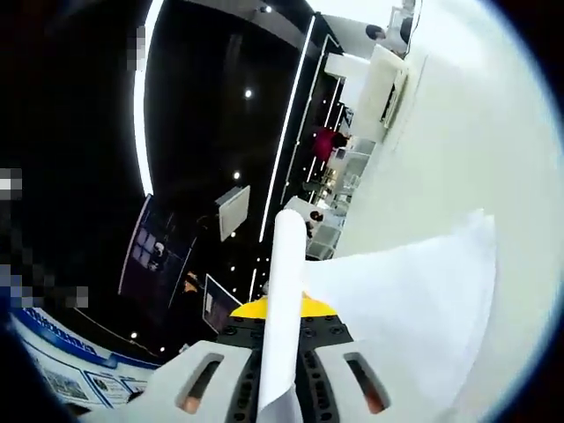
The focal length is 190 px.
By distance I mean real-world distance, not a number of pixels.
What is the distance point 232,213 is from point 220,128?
1660mm

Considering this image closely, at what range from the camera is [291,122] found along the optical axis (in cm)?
461.9

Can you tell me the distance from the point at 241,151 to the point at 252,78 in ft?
4.700

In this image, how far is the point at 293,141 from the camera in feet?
17.287

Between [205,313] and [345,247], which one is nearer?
[345,247]

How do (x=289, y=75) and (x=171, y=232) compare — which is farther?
(x=289, y=75)

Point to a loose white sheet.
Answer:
(414, 299)

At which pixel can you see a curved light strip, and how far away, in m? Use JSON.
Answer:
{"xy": [141, 115], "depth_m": 1.118}

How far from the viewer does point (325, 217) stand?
129.73 inches

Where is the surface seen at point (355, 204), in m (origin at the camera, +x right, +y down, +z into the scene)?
(0.334, -0.048, 0.803)

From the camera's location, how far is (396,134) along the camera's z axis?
412 mm

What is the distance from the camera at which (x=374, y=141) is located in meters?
0.656

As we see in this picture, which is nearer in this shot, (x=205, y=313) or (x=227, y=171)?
(x=205, y=313)

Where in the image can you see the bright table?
(493, 151)

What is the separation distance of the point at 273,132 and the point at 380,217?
13.597ft

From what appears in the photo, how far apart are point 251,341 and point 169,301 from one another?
0.873 m

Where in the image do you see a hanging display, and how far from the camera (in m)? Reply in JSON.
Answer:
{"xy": [231, 211], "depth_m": 3.531}

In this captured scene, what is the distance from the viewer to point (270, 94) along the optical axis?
3192 millimetres

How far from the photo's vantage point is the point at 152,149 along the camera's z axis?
1802mm

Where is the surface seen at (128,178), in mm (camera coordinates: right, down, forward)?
(-1872, -438, 1641)

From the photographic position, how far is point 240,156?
3.444 meters
